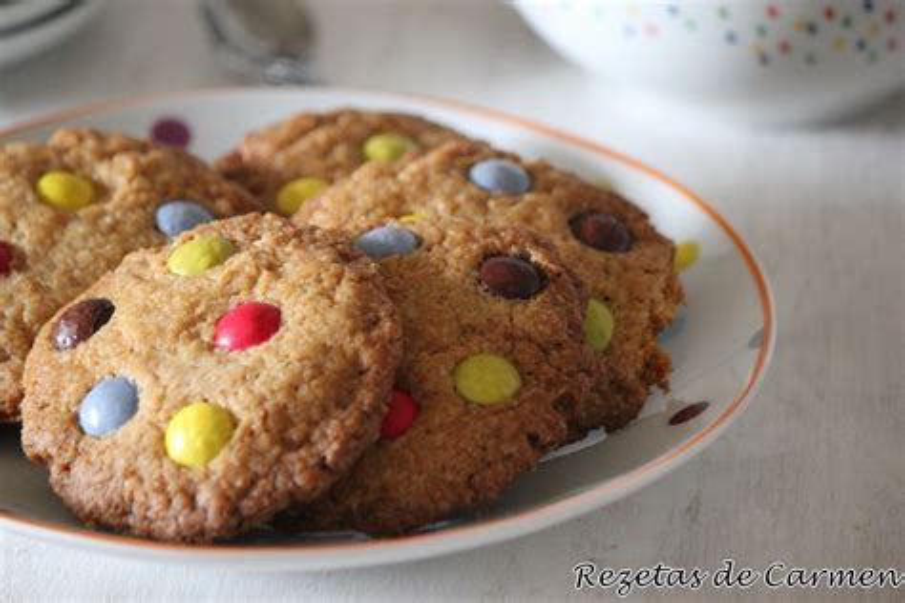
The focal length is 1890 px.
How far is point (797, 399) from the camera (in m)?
0.444
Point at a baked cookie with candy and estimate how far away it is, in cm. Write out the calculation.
Position in the image: (210, 378)
Edge pixels: (35, 458), (386, 294)
Span in the image = √((386 − 35)² + (458 − 294)²) = 387 px
Real span ≈ 7.8 cm
Distance from the camera = focal length × real span ÷ span in the image = 1890 × 7.8 ÷ 387 = 38.1 cm
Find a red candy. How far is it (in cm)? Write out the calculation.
Position in the image: (247, 325)
Edge pixels: (214, 340), (279, 311)
Span in the image = √((279 − 214)² + (340 − 311)²) = 71 px
Real span ≈ 1.4 cm
Distance from the camera = focal length × real span ÷ span in the image = 1890 × 1.4 ÷ 71 = 37.3 cm
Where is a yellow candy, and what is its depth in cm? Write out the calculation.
Position in the image: (485, 378)
Edge pixels: (453, 376), (520, 380)
Span in the image = √((520 − 453)² + (380 − 376)²) = 67 px
Real span ≈ 1.4 cm
Distance from the camera = focal length × real span ÷ span in the image = 1890 × 1.4 ÷ 67 = 39.5 cm
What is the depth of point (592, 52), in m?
0.529
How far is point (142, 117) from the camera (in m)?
0.514
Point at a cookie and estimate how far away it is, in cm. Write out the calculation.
Position in the image: (573, 233)
Edge pixels: (375, 165), (669, 359)
Span in the image = √((669 − 375)² + (359 − 165)²) = 352 px
Real span ≈ 8.1 cm
Distance from the camera = focal length × real span ÷ span in the image = 1890 × 8.1 ÷ 352 = 43.5 cm
